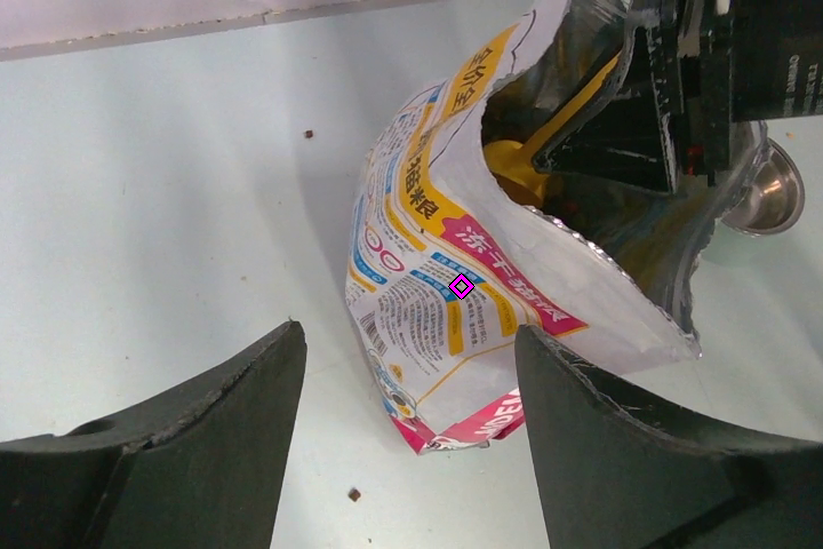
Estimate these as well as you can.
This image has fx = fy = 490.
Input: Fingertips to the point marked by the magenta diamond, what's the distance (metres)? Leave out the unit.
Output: 0.151
